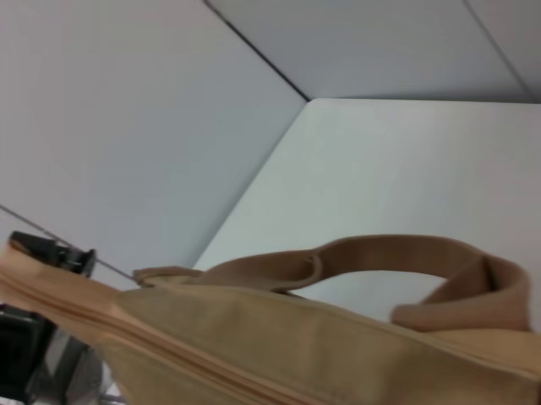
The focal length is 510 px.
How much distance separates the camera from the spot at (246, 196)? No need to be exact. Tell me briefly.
Somewhere near 81 centimetres.

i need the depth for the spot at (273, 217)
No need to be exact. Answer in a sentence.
It's 72 centimetres away.

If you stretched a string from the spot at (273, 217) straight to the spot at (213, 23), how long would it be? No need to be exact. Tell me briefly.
Around 30 centimetres, point to point.

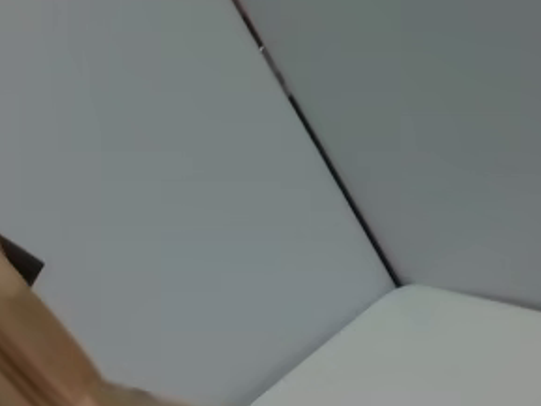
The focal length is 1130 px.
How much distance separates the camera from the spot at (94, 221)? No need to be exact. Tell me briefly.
Somewhere near 84 centimetres.

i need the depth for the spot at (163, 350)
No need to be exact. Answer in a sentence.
It's 87 centimetres away.

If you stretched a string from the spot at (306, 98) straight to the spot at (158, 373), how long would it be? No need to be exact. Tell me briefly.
Around 24 centimetres, point to point.

